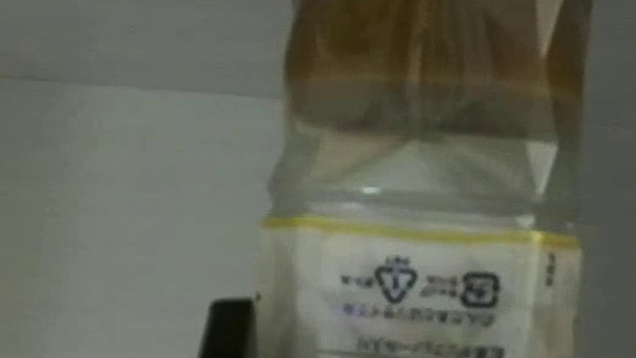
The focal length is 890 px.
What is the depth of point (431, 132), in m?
0.15
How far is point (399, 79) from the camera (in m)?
0.15
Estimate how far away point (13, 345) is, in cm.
42.2
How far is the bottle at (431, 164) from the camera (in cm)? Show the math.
True size ≈ 5.1 cm
Edges: (283, 150), (571, 178)
Size in pixels = sqrt((571 - 283)^2 + (178 - 150)^2) = 289 px
Distance from the camera = focal length * true size / size in pixels = 890 * 5.1 / 289 = 15.7 cm
